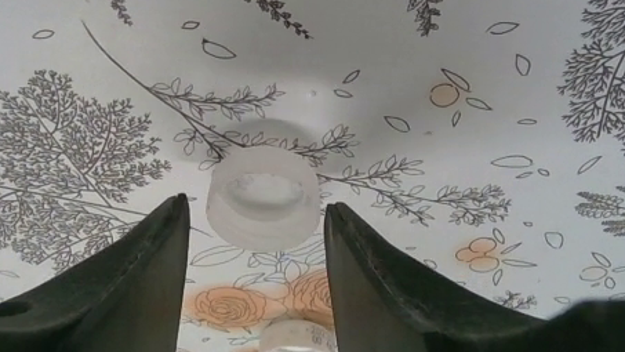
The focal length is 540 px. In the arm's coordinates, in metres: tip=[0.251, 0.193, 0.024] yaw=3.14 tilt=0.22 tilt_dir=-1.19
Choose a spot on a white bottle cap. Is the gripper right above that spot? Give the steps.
White bottle cap: at (264, 198)
Where the gripper would land: (259, 186)
Error right in the picture ≈ 0.002 m
Error up in the picture ≈ -0.005 m
Picture right, in the arm's axes = (cos(yaw), sin(yaw)) = (cos(3.14), sin(3.14)) = (-1.000, 0.002)
Picture up, in the arm's axes = (-sin(yaw), cos(yaw)) = (-0.002, -1.000)
Move = error right · picture right + error up · picture up = 0.002 · (-1.000, 0.002) + (-0.005) · (-0.002, -1.000) = (-0.002, 0.005) m
Target = tip + move = (0.251, 0.193) + (-0.002, 0.005) = (0.249, 0.198) m
Distance to move = √((-0.002)² + 0.005²) = 0.005 m
Lined up (within 0.02 m)? 0.005 < 0.02, so yes
